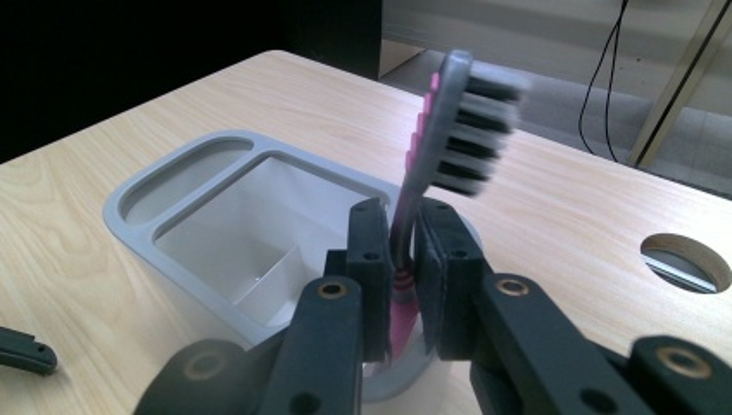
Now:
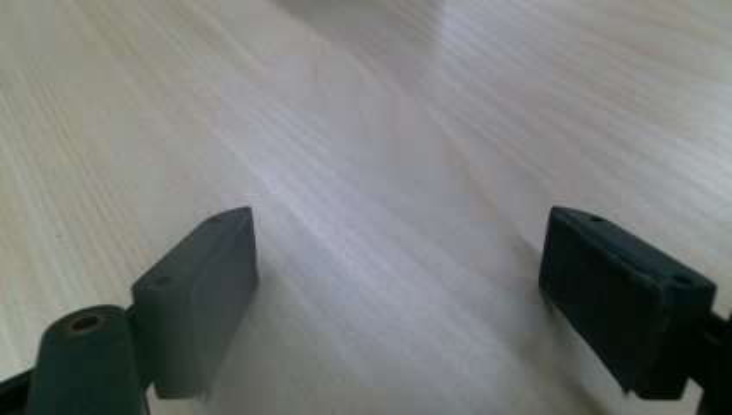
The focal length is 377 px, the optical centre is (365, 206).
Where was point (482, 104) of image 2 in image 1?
out of view
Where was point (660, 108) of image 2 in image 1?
out of view
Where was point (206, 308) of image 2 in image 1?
on the gripper
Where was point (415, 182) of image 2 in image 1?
out of view
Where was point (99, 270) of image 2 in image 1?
out of view
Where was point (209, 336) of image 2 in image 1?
on the gripper
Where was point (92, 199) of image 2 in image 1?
out of view
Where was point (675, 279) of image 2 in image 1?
on the gripper
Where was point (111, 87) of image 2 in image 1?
out of view
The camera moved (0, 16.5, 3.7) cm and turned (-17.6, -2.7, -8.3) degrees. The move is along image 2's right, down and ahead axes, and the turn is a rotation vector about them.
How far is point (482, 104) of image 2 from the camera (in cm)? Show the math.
Same point in image 1: out of view, so can't triangulate
Depth by eye ≈ 13.5 cm
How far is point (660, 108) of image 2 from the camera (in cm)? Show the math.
Same point in image 1: out of view, so can't triangulate
Depth by eye ≈ 13.3 cm
